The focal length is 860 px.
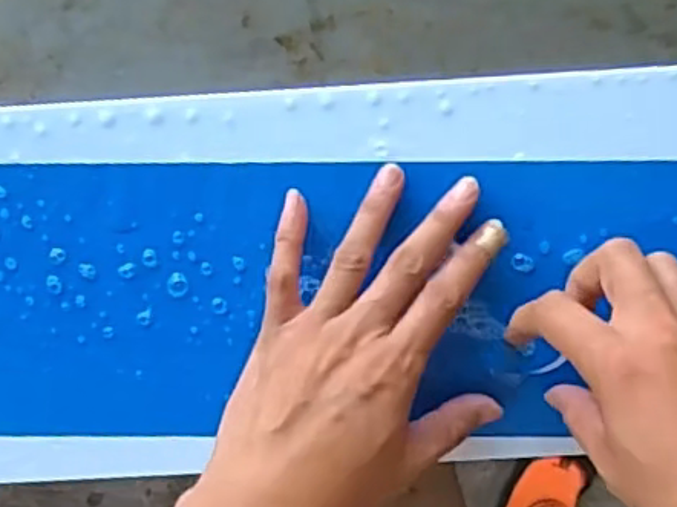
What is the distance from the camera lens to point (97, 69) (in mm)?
446

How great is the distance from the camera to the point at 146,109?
442 mm

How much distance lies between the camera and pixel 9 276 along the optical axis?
1.502ft

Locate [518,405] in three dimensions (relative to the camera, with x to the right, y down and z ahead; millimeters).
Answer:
(93, 78, 450)

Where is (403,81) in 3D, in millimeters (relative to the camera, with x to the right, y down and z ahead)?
(34, -89, 438)

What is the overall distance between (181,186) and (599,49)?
0.225 metres

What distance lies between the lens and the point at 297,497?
0.382 metres

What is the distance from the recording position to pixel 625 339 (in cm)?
36.2

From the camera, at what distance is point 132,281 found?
0.456 m

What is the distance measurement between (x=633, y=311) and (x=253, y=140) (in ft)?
0.664

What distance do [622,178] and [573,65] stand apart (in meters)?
0.063

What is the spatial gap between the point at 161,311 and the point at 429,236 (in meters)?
0.147

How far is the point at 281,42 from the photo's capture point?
43.9cm

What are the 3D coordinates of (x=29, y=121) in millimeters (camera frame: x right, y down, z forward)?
(-159, -68, 445)

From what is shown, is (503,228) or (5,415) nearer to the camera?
(503,228)

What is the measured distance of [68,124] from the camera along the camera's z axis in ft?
1.459

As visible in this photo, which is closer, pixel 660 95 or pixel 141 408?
pixel 660 95

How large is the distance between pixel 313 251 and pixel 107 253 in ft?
0.354

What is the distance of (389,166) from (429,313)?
7.8 cm

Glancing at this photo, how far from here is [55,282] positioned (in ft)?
1.503
